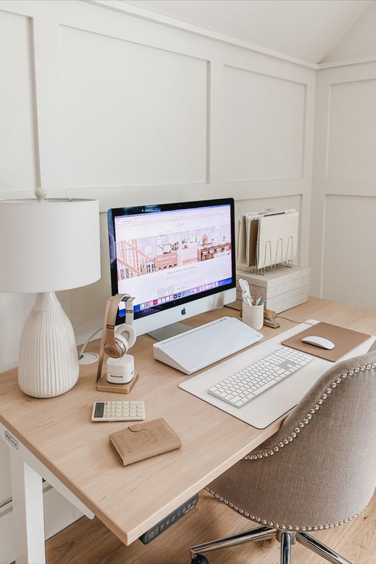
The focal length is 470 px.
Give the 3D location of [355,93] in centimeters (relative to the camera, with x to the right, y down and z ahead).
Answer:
(84, -95, 238)

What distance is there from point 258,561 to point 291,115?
1992 millimetres

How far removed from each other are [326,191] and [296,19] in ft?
2.87

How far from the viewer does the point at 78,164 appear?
1.53 meters

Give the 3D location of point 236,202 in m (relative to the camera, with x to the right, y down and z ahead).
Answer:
(0.22, -0.36, 2.15)

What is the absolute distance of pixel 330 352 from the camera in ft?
4.91

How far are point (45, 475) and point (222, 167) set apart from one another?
1.44m

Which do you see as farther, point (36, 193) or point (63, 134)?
point (63, 134)

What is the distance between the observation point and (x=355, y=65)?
7.68 ft

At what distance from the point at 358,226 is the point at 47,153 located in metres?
1.72

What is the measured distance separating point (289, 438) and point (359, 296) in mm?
1661

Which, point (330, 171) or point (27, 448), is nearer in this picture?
point (27, 448)

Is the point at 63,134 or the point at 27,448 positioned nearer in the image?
the point at 27,448

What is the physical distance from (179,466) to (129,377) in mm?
367

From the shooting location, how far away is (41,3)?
1336 millimetres

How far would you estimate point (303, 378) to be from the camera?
4.37 ft

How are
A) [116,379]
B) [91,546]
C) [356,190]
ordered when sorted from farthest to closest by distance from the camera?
[356,190], [91,546], [116,379]

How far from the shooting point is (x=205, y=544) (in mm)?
1479

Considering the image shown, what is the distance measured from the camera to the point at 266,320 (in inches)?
69.2

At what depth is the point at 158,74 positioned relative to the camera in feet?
5.63

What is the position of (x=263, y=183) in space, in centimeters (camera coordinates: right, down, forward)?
(37, -48, 229)

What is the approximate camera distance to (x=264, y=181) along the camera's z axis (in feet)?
7.52

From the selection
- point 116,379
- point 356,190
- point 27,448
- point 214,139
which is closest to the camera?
point 27,448
